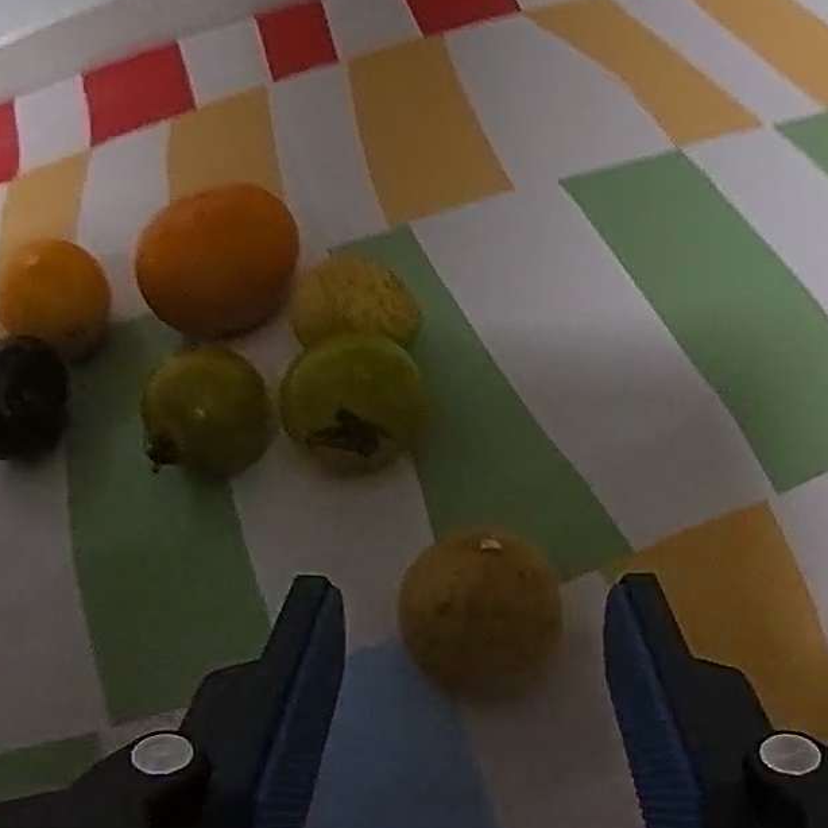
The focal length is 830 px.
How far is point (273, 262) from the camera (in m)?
0.192
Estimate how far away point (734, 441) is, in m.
0.169
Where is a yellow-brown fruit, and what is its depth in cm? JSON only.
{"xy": [479, 610], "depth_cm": 12.9}
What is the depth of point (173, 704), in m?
0.142
